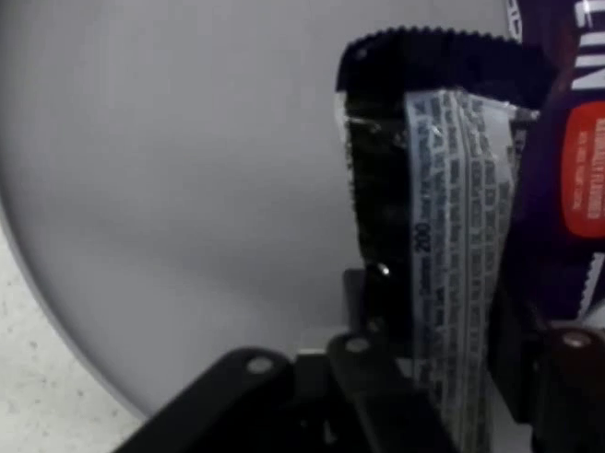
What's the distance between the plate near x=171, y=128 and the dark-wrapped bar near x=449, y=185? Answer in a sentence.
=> The segment joining the plate near x=171, y=128 and the dark-wrapped bar near x=449, y=185 has a length of 0.102 metres.
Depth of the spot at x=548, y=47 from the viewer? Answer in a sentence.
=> The spot at x=548, y=47 sits 0.183 metres from the camera.
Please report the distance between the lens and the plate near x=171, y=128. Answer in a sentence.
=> Along the camera's viewing axis, the plate near x=171, y=128 is 0.215 metres out.
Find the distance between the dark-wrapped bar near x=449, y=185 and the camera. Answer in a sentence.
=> The distance between the lens and the dark-wrapped bar near x=449, y=185 is 0.148 metres.
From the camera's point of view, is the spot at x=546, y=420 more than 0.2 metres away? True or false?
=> False.
